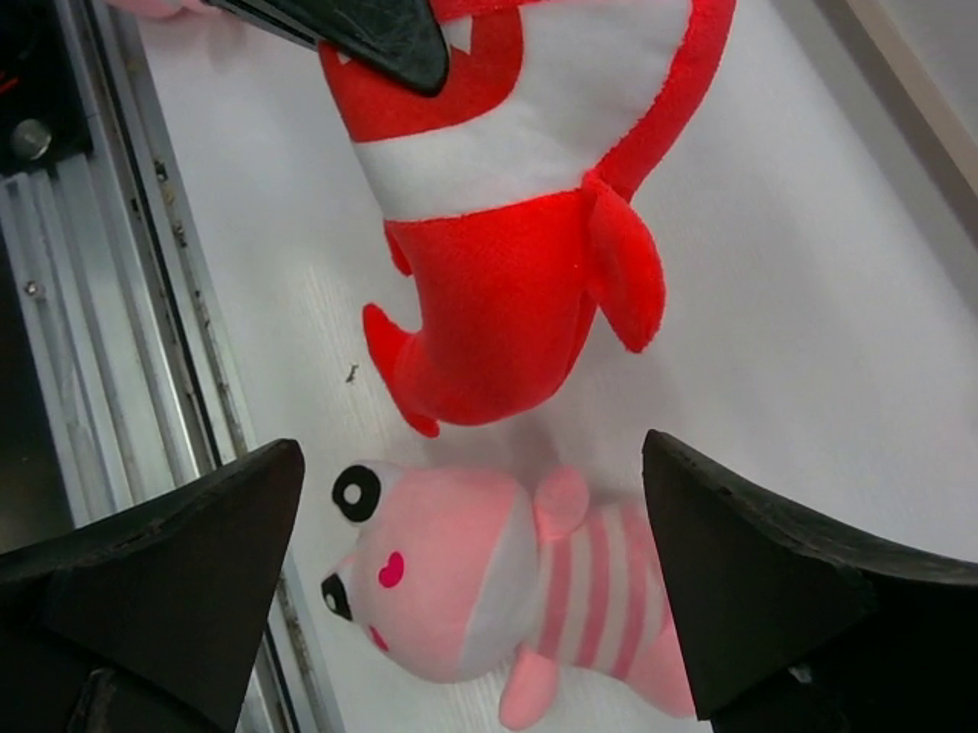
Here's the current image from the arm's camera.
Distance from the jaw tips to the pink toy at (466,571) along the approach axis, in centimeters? Roughly 2.0 cm.
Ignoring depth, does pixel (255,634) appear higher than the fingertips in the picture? No.
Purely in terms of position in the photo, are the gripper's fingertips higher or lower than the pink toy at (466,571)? Higher.
